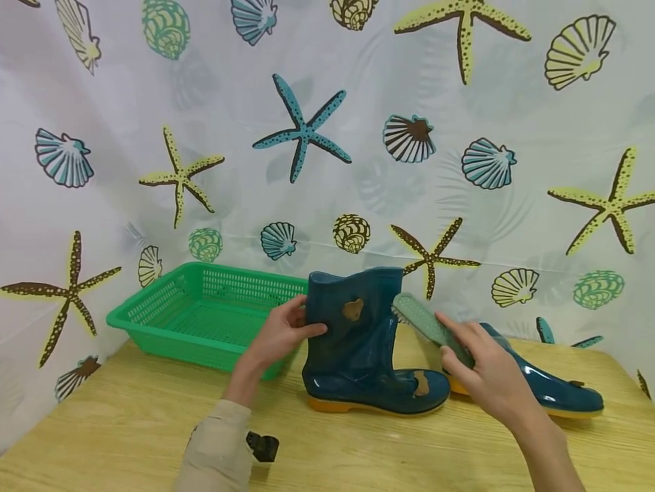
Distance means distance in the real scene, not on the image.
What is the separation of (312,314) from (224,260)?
407mm

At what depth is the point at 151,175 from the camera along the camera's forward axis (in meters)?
0.645

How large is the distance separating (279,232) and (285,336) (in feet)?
1.160

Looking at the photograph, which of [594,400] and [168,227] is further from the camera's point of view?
[168,227]

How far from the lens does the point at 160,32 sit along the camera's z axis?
1.914 ft

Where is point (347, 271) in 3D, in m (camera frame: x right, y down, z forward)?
(0.045, 0.064, 0.780)

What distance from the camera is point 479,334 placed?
0.409 metres

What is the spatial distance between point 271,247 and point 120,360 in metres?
0.384

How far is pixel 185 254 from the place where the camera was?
0.787m

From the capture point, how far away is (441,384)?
563mm

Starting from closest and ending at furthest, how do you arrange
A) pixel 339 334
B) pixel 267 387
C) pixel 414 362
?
pixel 339 334 → pixel 267 387 → pixel 414 362

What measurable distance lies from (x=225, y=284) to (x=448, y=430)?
1.868ft

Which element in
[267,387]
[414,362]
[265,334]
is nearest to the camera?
[265,334]

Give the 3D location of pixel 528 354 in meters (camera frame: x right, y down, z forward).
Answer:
(0.442, 0.263, 0.753)

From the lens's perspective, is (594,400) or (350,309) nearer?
(350,309)

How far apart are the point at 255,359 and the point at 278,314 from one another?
0.075 metres

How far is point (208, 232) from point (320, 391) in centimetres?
46.2

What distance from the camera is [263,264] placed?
2.713 ft

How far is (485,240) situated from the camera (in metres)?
0.685

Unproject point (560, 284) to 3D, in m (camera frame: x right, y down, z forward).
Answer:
(0.474, 0.088, 0.697)

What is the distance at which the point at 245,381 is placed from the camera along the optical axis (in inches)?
17.35

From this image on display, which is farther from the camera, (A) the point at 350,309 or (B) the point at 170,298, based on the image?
(B) the point at 170,298

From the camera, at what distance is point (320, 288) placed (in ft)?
1.576
